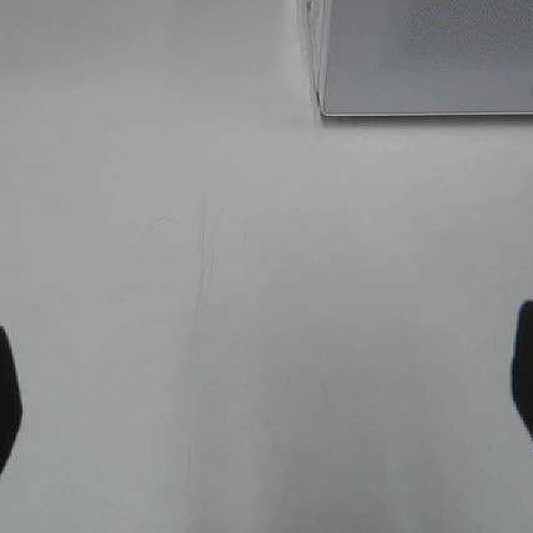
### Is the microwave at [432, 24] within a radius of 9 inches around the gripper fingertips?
no

